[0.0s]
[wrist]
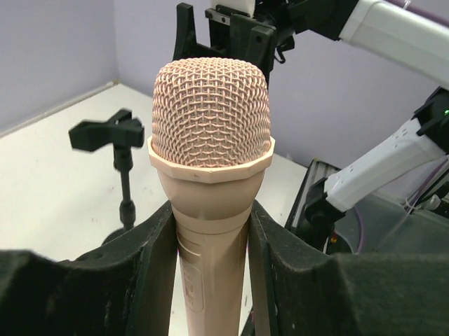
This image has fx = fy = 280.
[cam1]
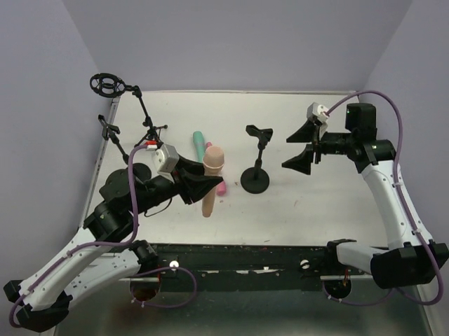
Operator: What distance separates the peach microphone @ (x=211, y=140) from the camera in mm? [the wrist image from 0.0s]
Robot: 90 millimeters
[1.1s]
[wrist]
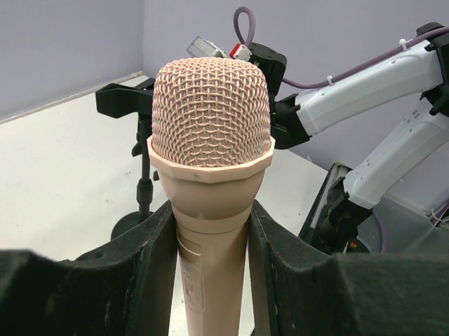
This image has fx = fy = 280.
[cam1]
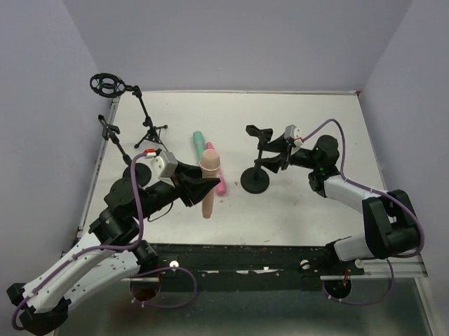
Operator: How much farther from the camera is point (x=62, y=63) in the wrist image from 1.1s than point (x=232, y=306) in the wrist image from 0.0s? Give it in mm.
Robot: 572 millimeters
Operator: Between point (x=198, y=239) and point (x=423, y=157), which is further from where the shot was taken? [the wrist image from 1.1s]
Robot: point (x=423, y=157)
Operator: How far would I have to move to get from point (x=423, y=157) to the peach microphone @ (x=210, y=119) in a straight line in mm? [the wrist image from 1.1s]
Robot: 447 millimeters
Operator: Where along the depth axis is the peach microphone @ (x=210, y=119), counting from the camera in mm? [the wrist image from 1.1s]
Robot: 89 millimeters
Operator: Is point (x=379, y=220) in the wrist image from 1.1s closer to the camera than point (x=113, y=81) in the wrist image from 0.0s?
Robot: yep
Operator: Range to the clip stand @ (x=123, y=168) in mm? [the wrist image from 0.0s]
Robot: 367 millimeters
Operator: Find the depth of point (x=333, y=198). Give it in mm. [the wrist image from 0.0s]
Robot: 515 millimeters
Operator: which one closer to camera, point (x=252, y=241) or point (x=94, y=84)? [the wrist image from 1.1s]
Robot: point (x=252, y=241)
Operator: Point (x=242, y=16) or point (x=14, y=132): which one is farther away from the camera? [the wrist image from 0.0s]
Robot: point (x=14, y=132)
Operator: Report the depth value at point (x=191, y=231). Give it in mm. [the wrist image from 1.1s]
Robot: 116 millimeters
